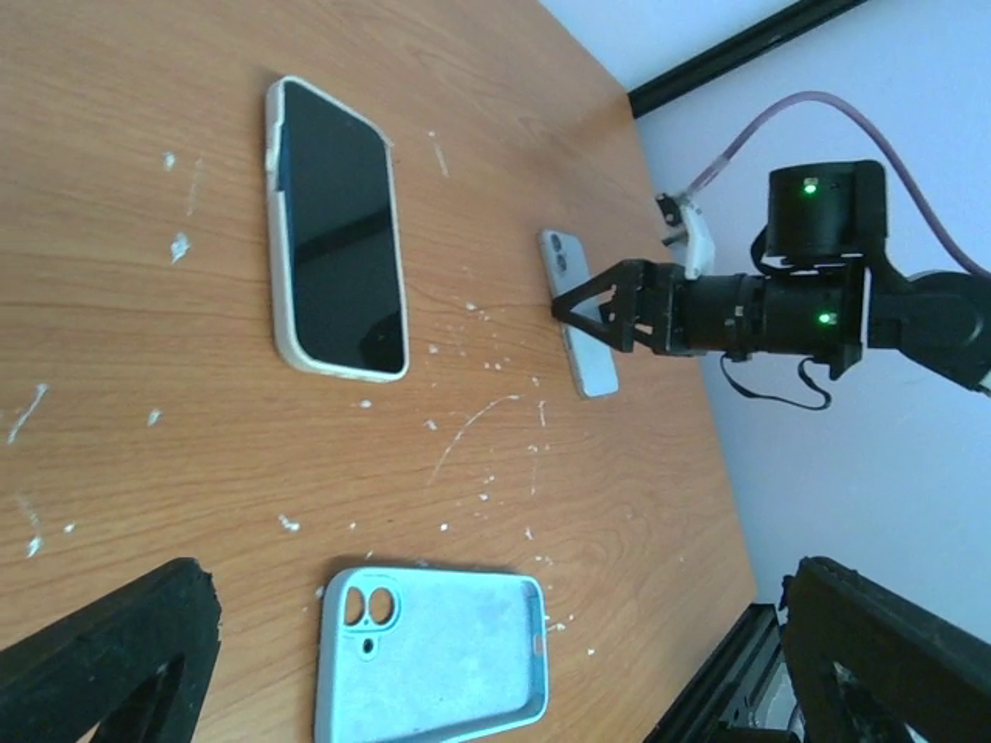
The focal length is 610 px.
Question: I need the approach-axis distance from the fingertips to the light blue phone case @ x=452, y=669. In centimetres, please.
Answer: It's 13.8 centimetres.

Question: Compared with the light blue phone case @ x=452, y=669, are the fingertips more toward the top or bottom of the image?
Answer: The fingertips are nearer the top of the image than the light blue phone case @ x=452, y=669.

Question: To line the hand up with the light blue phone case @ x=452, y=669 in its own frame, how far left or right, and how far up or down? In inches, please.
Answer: It's 0.9 inches left and 7.4 inches down.

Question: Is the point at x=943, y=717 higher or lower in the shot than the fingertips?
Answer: In the shot, the point at x=943, y=717 appears lower than the fingertips.

